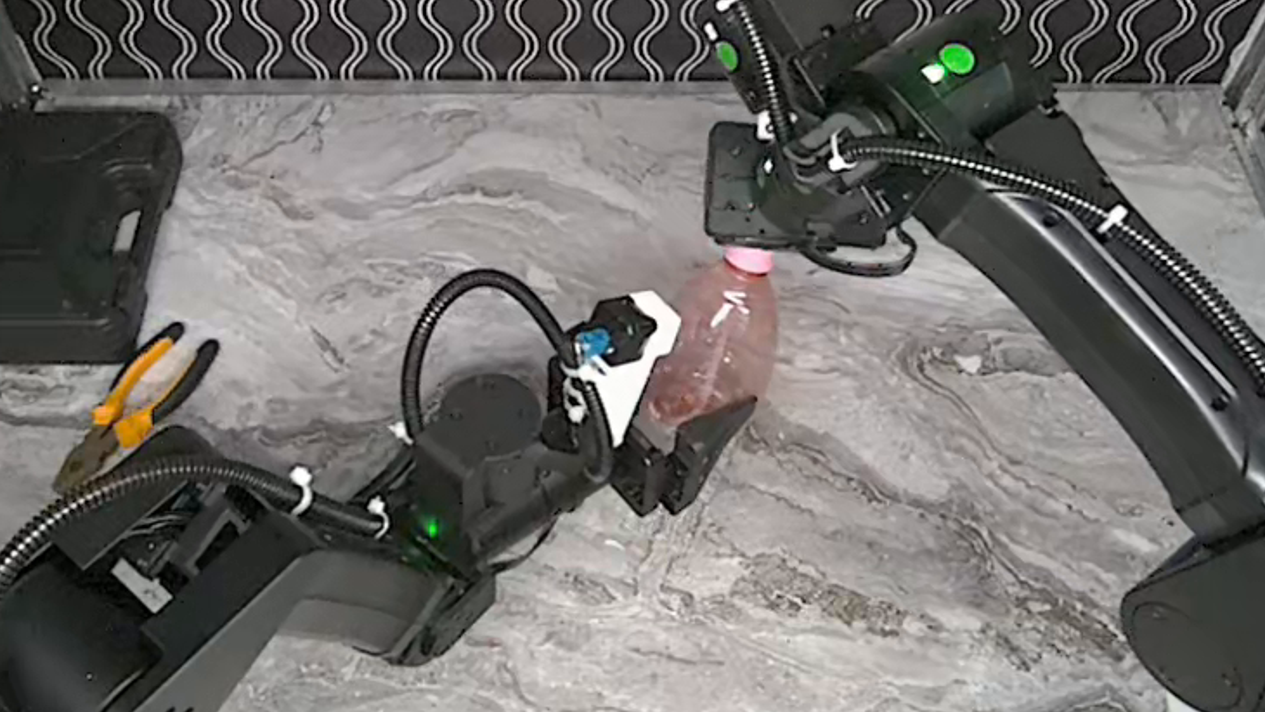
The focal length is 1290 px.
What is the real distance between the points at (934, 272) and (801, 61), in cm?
55.0
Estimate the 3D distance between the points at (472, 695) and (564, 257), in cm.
37.8
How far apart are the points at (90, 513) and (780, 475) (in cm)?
61.0
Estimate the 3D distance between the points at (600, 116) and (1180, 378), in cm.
76.7
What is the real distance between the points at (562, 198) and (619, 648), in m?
0.41
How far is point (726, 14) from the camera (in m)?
0.62
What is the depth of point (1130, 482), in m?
0.98
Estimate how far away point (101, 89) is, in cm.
125.6
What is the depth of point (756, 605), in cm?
91.7
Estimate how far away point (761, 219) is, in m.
0.72
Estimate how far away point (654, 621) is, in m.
0.91
